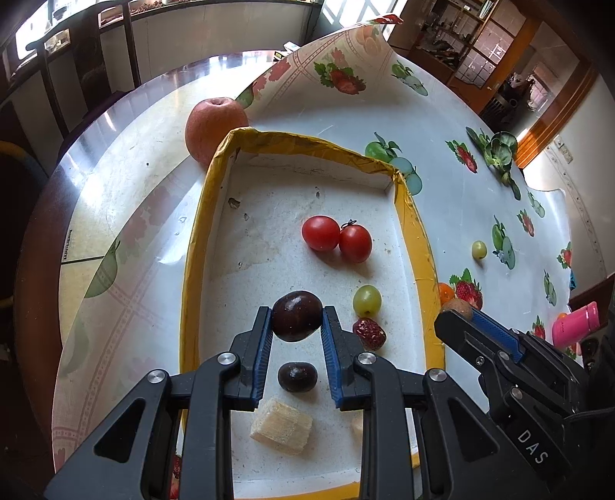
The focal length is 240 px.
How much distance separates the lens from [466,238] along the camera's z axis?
275mm

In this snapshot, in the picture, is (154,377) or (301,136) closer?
(154,377)

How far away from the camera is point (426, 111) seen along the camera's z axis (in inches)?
12.93

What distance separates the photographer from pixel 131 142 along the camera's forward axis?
0.26 meters

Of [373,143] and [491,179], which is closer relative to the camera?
[373,143]

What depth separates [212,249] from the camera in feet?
0.59

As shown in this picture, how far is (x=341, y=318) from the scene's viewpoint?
18.8cm

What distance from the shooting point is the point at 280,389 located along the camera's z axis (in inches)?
6.02

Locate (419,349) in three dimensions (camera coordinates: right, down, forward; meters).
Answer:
(0.114, 0.089, 0.183)

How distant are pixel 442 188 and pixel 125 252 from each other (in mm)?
389

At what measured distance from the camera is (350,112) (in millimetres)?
295

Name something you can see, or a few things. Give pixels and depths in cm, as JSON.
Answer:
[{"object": "small dark plum", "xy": [297, 377], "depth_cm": 14.1}, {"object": "larger dark glossy plum", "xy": [297, 315], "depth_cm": 10.7}, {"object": "wrinkled red date", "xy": [369, 333], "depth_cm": 17.0}, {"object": "green grape", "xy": [367, 300], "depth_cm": 18.0}, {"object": "large red apple", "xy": [215, 125], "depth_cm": 19.1}]

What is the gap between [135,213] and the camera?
0.17 meters

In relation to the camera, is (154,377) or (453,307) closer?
(154,377)

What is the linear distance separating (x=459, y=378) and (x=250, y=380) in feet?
0.80

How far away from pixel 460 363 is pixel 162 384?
0.898ft

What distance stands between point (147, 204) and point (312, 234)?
0.15 metres

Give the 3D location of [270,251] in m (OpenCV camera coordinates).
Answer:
(-0.021, -0.001, 0.199)
